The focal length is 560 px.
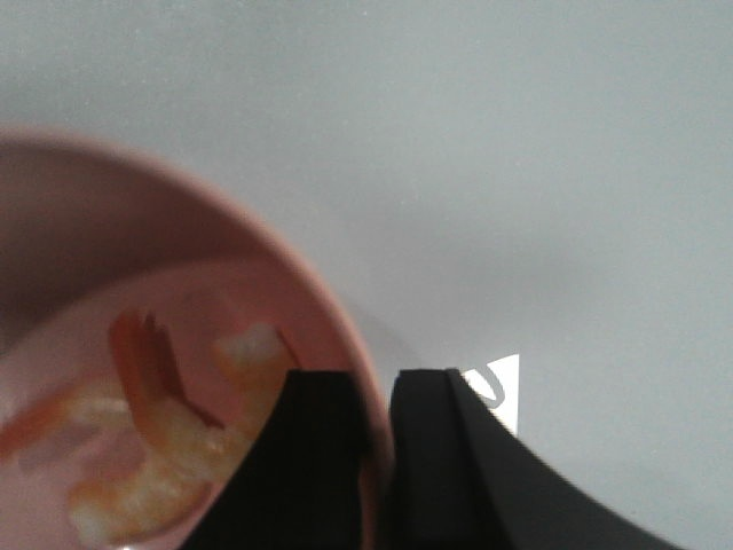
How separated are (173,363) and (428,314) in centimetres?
7.0

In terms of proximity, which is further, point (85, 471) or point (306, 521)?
point (85, 471)

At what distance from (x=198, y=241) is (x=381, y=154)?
0.053 metres

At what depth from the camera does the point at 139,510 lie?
0.488 feet

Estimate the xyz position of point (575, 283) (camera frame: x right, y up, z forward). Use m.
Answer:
(0.059, -0.006, 0.158)

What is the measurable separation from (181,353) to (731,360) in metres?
0.153

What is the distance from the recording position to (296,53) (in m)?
0.148

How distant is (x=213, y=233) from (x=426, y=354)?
6.7 cm

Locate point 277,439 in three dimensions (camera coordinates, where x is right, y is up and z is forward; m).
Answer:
(-0.013, -0.027, 0.085)

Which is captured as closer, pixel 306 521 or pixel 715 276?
pixel 306 521

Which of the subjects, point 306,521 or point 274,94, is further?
point 274,94

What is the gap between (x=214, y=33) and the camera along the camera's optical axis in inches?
5.75

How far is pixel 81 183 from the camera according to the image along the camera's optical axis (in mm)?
127

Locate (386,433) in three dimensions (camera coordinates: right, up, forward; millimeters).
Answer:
(4, -28, 91)

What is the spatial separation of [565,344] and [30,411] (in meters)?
0.146

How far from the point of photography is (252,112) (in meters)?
0.148

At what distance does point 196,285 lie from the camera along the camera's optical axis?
0.151m

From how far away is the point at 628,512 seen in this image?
0.544 ft

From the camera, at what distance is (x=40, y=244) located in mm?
134

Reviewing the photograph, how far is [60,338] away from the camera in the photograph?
14.9 centimetres

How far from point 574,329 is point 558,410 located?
0.078 ft
